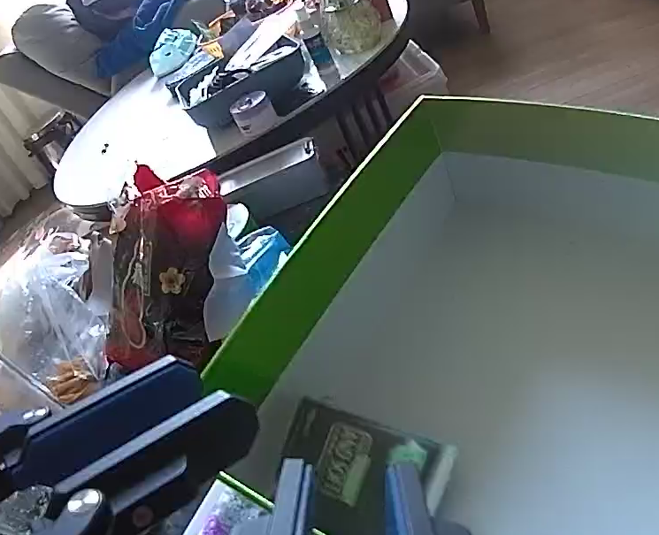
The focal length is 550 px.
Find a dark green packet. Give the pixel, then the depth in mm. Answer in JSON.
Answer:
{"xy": [357, 465], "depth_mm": 190}

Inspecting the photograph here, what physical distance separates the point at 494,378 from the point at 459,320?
1.29 inches

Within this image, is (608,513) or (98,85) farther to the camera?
(98,85)

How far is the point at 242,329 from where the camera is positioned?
0.706 ft

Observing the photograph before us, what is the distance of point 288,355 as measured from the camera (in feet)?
0.754

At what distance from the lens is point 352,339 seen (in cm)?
23.9

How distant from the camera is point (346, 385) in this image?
22.7cm

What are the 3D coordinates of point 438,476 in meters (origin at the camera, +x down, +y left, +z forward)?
(0.072, -0.038, 0.177)

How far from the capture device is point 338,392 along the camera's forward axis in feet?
0.742

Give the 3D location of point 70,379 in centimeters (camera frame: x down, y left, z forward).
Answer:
(11.6, 28.7, 54.2)

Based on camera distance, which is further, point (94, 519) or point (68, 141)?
point (68, 141)

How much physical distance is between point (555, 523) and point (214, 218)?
1.424 ft

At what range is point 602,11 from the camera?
1454mm

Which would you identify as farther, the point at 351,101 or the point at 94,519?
the point at 351,101

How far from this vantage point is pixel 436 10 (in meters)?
1.429

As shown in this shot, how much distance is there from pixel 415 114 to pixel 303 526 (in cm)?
20.2

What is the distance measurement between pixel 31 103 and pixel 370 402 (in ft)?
7.286

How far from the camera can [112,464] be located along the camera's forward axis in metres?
0.109
